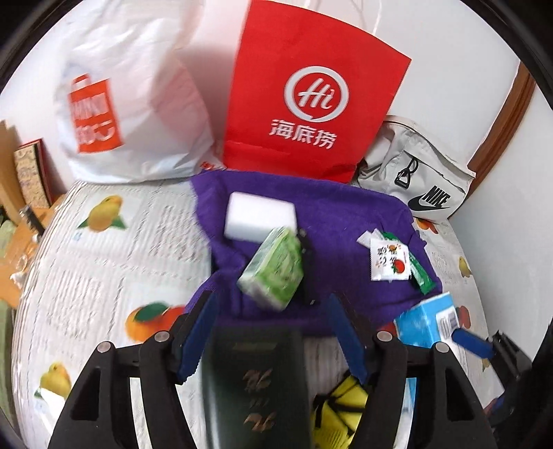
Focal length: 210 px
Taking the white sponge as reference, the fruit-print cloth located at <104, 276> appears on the left side in the photo.
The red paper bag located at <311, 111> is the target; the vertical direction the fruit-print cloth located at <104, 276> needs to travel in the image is up.
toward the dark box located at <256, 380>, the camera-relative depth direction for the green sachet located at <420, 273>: closer
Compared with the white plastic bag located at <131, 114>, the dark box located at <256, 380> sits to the right in the photo.
